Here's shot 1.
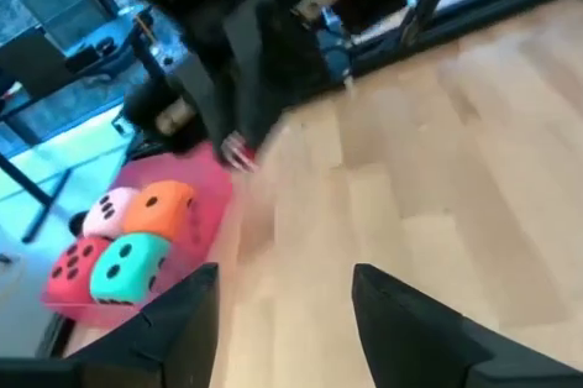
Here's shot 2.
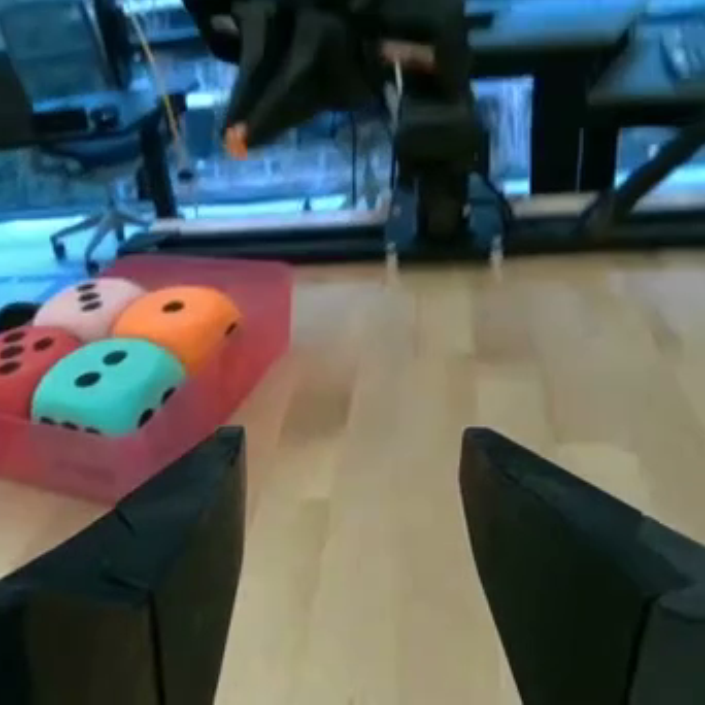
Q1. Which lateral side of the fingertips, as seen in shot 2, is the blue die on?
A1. Left.

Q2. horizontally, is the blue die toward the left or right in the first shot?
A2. Left.

